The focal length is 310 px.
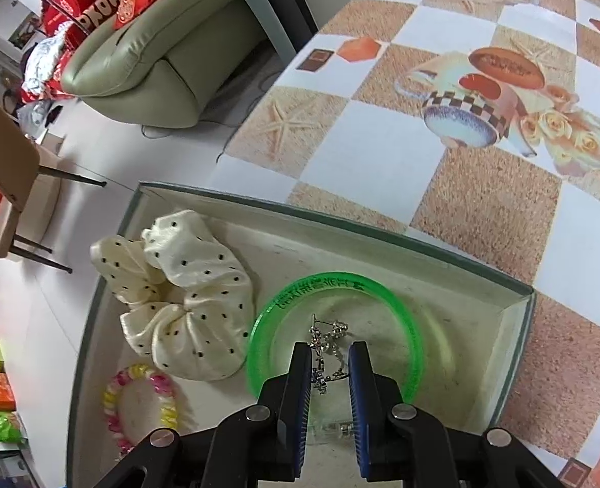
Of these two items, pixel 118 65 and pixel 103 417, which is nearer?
pixel 103 417

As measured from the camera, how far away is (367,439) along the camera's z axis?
0.064 meters

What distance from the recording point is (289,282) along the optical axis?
0.503 ft

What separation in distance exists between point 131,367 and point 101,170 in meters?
1.598

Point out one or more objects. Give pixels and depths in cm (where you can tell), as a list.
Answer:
- small silver earring (326, 342): 13.3 cm
- green bangle (260, 334)
- tray (515, 334): 8.7 cm
- checkered tablecloth (489, 156): 13.9 cm

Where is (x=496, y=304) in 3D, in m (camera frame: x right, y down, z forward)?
(0.083, 0.024, 0.112)

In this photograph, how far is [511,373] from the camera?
0.266 feet

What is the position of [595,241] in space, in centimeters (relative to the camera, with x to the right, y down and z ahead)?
(14.6, -0.6, 10.4)

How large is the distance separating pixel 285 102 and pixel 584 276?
20.6cm

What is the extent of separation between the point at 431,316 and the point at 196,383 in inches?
4.96

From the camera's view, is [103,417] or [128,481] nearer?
[128,481]

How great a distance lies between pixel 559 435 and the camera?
0.085m

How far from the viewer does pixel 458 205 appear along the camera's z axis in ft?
0.452

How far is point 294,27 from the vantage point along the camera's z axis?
783mm

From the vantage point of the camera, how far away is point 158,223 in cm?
14.8

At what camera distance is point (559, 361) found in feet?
0.318

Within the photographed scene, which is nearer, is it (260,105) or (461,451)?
(461,451)

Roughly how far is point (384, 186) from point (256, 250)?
0.244 ft
